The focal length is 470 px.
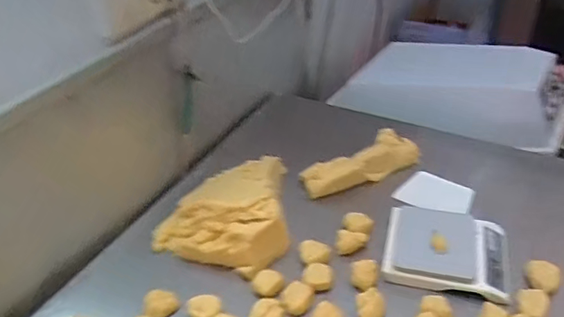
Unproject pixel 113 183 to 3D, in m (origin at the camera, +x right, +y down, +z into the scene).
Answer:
(-0.309, 0.047, 0.866)

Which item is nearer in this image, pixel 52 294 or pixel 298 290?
pixel 298 290

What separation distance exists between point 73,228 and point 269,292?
356 millimetres

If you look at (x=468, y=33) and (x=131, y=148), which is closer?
(x=131, y=148)

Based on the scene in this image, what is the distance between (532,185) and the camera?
88.9 centimetres

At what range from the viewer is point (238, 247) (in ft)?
2.498

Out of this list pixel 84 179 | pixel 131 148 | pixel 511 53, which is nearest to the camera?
pixel 84 179

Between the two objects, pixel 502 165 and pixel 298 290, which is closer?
pixel 298 290

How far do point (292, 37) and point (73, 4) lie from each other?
57.8 centimetres

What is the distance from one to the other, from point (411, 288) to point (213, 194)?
1.210 feet

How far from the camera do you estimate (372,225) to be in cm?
82.1

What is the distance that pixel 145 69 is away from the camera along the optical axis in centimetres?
89.1

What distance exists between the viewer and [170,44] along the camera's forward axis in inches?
35.33

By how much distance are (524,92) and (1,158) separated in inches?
44.46

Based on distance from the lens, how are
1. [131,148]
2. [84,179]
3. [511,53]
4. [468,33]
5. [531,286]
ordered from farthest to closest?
[468,33] → [511,53] → [131,148] → [84,179] → [531,286]

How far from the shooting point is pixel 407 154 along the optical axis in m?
0.947

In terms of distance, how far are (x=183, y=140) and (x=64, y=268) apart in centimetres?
33.1

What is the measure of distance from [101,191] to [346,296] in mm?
464

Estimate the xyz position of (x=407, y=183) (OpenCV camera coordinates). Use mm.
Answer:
(243, 49, 907)

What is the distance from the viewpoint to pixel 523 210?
88.3cm

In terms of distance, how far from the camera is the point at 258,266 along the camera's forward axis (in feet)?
2.500

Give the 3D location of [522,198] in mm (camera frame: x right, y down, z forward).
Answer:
(454, 75, 886)

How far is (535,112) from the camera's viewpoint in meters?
1.234
